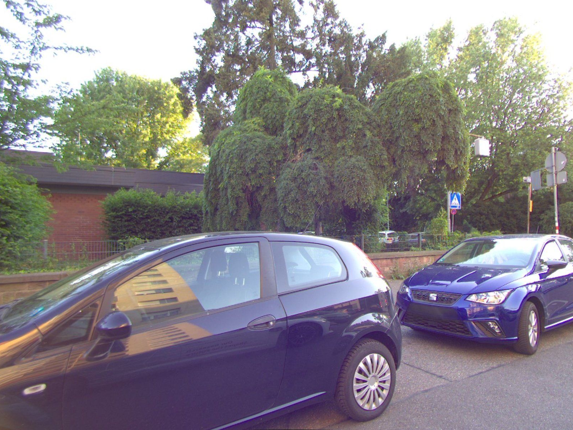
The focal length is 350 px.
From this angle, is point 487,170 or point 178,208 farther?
point 487,170

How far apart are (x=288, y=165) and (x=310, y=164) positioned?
70 cm

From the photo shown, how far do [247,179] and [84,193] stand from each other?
9205 millimetres

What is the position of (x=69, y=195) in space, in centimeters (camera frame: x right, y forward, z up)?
(-913, 1502, 78)

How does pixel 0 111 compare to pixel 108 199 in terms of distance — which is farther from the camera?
pixel 108 199

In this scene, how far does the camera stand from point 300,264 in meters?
3.99

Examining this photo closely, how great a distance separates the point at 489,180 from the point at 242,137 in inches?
1158

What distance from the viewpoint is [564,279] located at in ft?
16.3

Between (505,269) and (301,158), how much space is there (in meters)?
6.08

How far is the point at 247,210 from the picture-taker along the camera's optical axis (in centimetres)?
1160

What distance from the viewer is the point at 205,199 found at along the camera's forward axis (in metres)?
11.2

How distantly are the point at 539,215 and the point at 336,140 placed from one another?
26050mm

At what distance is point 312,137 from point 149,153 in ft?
117

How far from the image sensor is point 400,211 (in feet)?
136

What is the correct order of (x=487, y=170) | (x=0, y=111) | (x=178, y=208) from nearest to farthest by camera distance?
(x=0, y=111)
(x=178, y=208)
(x=487, y=170)

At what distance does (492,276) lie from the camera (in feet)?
14.0

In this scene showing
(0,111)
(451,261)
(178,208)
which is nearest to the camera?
(451,261)

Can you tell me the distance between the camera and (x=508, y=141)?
91.0ft

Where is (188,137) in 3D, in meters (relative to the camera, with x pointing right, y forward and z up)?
(-11.68, 42.33, 8.93)

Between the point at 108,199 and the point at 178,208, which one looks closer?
the point at 108,199

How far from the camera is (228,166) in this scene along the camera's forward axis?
995cm

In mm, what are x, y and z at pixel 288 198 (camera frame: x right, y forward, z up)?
(39, 9059, 417)

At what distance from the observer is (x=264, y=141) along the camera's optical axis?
399 inches
